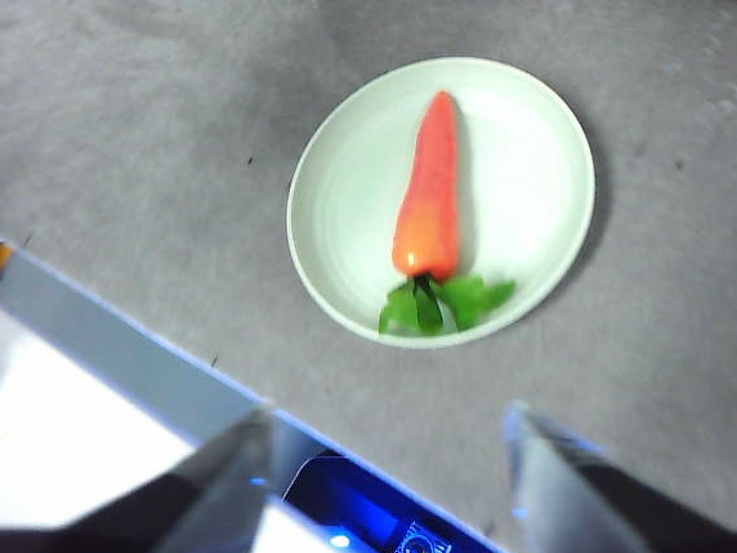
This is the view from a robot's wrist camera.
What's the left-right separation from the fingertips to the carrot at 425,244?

right by 2.0cm

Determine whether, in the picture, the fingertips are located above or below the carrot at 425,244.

below

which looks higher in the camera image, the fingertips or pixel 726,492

the fingertips

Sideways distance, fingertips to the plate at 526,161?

right by 8.7cm

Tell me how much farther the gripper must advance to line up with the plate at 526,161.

approx. 27.5cm

